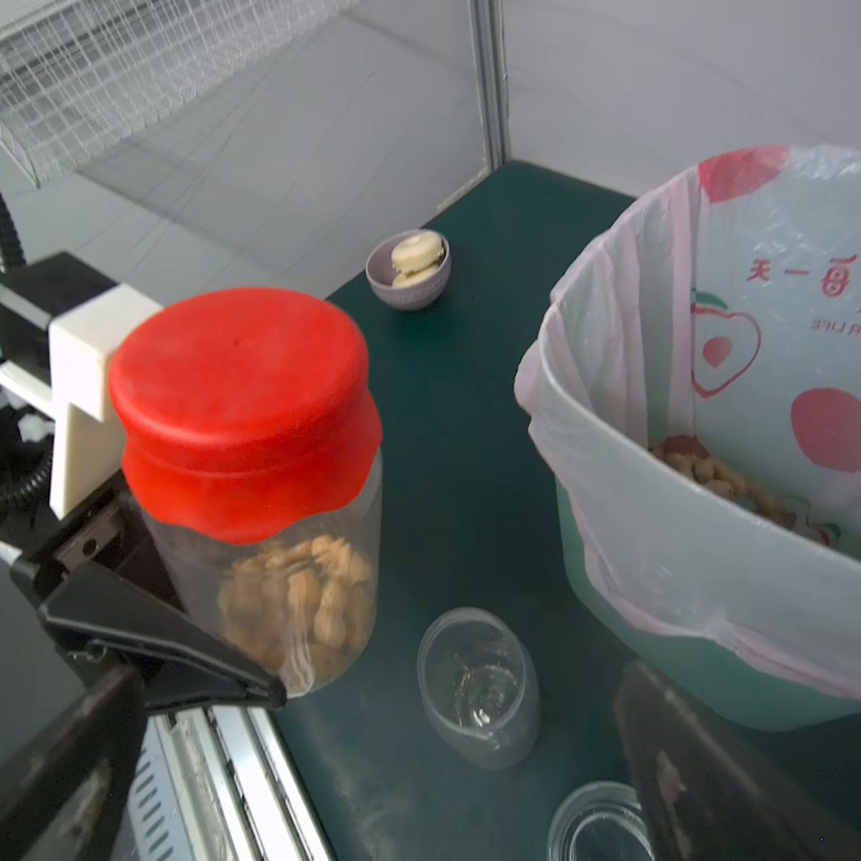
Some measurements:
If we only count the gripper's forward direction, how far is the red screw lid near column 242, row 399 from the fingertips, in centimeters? 3.5 centimeters
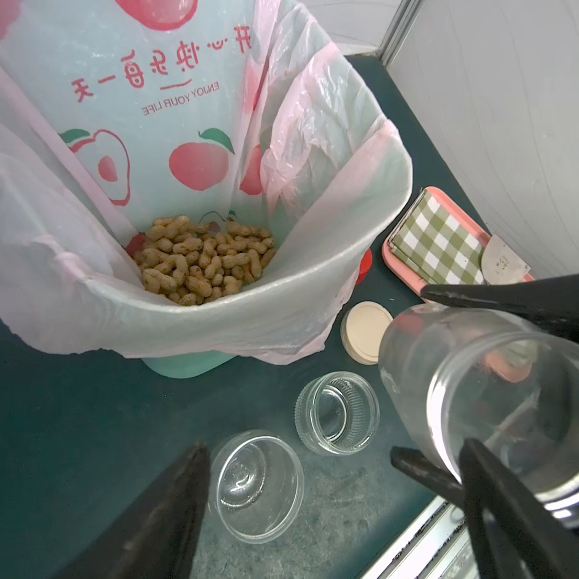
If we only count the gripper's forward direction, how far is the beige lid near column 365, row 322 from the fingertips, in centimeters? 31.1 centimeters
